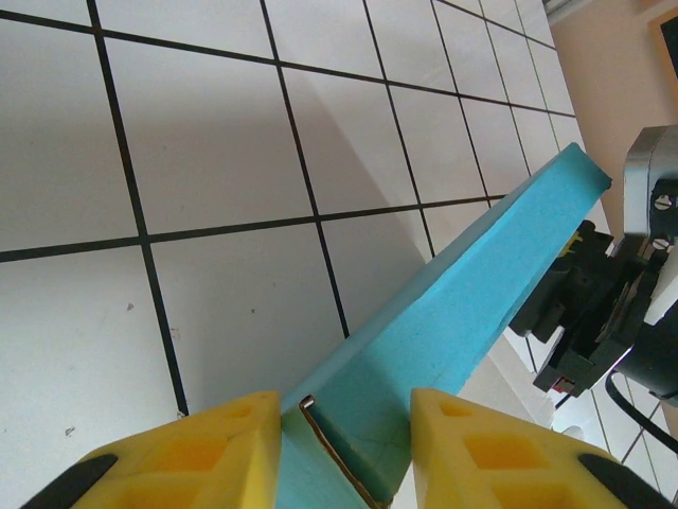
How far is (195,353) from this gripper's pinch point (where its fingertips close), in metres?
0.118

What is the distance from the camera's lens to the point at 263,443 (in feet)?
0.243

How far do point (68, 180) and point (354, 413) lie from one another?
157mm

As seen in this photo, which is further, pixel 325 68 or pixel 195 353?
pixel 325 68

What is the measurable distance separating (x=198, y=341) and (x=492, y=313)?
0.427 ft

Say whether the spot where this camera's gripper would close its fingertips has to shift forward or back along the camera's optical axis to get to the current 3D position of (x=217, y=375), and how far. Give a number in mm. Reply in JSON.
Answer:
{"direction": "forward", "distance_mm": 101}

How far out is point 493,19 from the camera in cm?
47.1

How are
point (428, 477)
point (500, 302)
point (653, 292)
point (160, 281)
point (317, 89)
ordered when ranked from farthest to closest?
1. point (317, 89)
2. point (653, 292)
3. point (160, 281)
4. point (500, 302)
5. point (428, 477)

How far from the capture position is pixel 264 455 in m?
0.075

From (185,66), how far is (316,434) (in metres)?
0.204

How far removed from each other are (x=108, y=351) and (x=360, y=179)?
0.593 feet

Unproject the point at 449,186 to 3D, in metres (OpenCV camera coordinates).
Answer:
(0.093, -0.058, 0.346)

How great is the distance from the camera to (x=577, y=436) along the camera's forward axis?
39.3 centimetres

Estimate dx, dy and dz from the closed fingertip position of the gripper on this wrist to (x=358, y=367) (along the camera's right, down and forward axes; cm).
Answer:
(0.3, -0.9, 0.1)

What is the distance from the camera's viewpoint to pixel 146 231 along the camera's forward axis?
188 millimetres

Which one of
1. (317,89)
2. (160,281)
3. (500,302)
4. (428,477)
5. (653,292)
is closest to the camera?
(428,477)

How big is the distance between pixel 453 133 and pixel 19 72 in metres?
0.307

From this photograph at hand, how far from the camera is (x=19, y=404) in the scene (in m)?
0.148

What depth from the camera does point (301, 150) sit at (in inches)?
10.02

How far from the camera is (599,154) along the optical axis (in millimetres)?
595

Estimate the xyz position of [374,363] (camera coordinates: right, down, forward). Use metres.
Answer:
(0.009, 0.025, 0.098)

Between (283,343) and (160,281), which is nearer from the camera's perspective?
(160,281)

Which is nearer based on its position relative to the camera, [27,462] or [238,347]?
[27,462]

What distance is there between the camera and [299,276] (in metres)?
0.235

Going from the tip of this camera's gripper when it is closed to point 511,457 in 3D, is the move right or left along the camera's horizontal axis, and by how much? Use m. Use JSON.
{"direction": "right", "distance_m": 0.028}

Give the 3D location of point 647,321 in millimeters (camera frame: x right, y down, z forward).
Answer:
(156, 33, 208)

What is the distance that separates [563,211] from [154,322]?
0.600 feet
